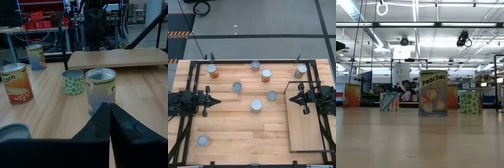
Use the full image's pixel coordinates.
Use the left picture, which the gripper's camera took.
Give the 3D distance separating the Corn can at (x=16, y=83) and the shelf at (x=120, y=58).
Roughly 37.5 cm.
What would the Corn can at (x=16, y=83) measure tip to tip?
Roughly 11.4 cm.
